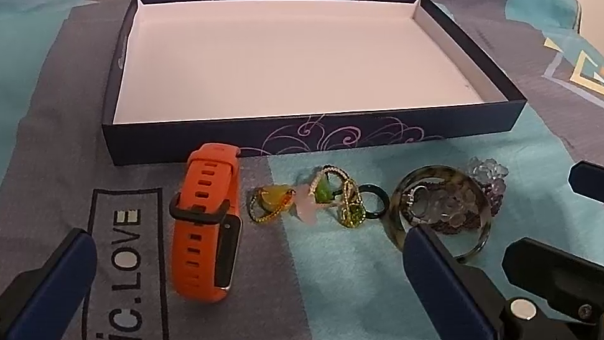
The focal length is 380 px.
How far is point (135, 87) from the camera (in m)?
0.268
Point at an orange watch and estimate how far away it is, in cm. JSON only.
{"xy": [205, 208], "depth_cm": 13.2}
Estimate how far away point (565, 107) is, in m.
0.282
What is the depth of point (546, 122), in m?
0.265
